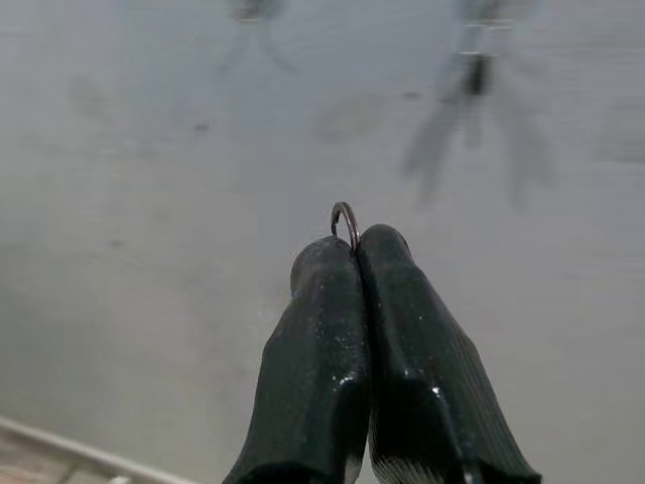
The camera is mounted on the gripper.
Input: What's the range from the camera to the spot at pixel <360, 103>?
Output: 38.6 cm
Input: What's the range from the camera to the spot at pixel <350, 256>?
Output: 8.4 cm
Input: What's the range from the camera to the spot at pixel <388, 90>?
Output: 37.2 cm
